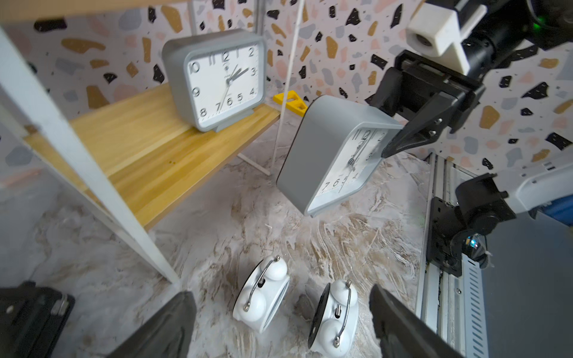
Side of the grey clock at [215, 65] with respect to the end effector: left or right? Left
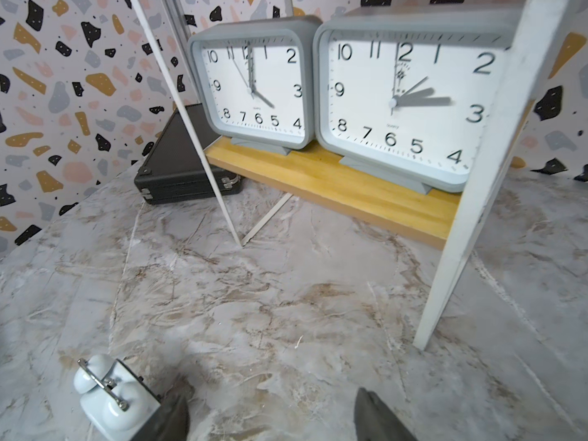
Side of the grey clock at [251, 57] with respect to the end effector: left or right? Left
